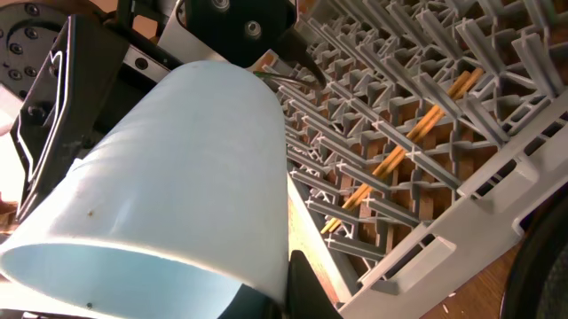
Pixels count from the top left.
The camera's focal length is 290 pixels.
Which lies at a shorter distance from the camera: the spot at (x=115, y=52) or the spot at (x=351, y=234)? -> The spot at (x=115, y=52).
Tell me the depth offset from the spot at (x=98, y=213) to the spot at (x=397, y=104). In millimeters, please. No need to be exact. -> ~303 millimetres.
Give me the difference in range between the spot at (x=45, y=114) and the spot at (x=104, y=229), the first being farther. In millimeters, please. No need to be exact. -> ~65 millimetres.
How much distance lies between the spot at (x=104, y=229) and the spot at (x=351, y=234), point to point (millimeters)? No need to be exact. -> ~317 millimetres.
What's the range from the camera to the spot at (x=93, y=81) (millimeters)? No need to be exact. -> ~112 millimetres.
